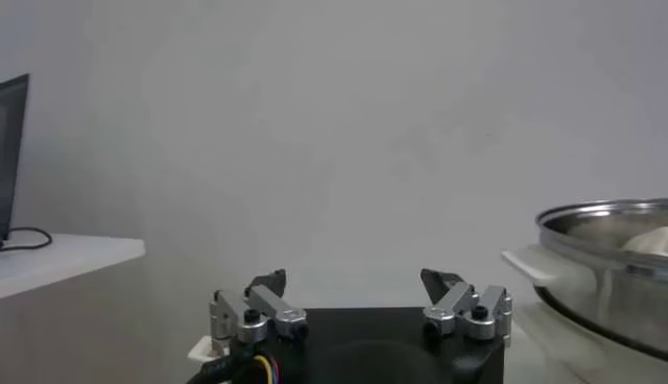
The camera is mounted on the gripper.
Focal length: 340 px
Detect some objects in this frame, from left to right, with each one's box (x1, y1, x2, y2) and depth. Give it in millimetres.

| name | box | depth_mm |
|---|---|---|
| white shelf | [0, 233, 145, 298] | 404 |
| black monitor | [0, 75, 29, 240] | 504 |
| silver metal pot | [510, 199, 668, 358] | 243 |

